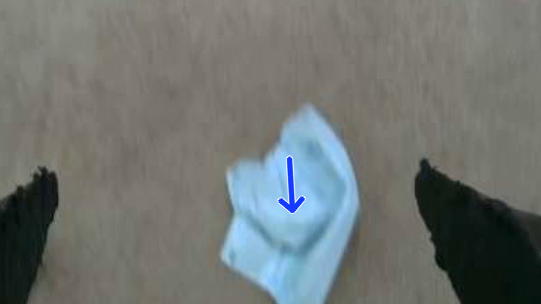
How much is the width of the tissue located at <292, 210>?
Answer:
103 millimetres
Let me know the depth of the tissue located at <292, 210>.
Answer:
339 millimetres
